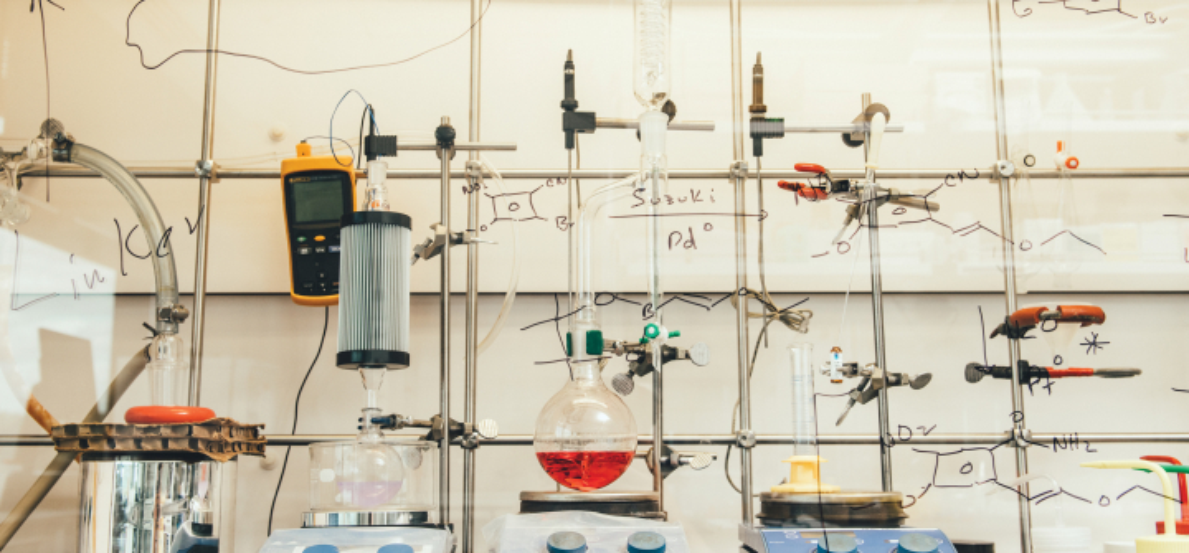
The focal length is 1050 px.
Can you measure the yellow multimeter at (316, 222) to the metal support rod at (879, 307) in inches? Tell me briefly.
Roughly 24.3 inches.
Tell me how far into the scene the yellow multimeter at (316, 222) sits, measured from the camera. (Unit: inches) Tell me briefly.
Around 45.6 inches.
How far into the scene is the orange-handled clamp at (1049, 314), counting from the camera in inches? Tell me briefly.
Maybe 43.0 inches.
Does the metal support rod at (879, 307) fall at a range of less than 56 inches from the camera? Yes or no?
yes
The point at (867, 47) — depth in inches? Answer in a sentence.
Its depth is about 44.7 inches.
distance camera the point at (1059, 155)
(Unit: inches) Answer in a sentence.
The point at (1059, 155) sits about 44.2 inches away.
